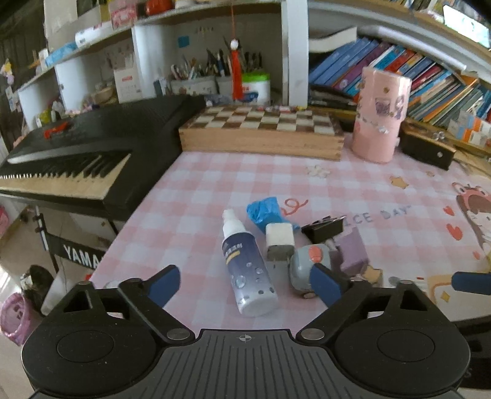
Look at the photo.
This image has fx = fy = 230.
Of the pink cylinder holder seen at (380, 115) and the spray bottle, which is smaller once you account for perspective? the spray bottle
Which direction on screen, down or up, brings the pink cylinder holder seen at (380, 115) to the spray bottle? down
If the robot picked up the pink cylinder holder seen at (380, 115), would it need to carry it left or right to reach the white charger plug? left
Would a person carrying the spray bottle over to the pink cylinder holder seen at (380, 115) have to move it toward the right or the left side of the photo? right
